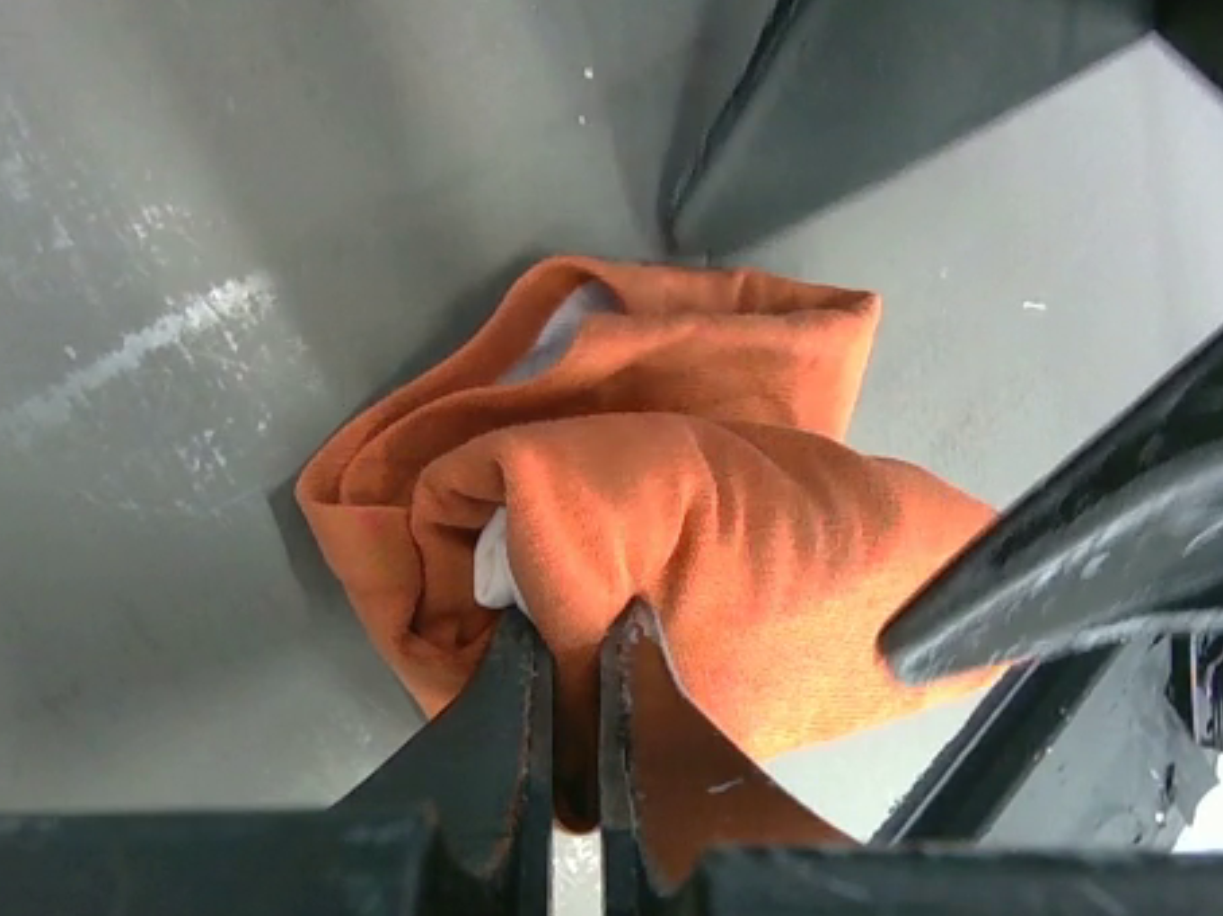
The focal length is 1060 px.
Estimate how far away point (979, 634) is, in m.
0.117
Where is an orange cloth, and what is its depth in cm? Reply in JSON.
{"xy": [672, 467], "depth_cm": 13.5}
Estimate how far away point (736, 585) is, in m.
0.140
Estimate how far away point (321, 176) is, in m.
0.129
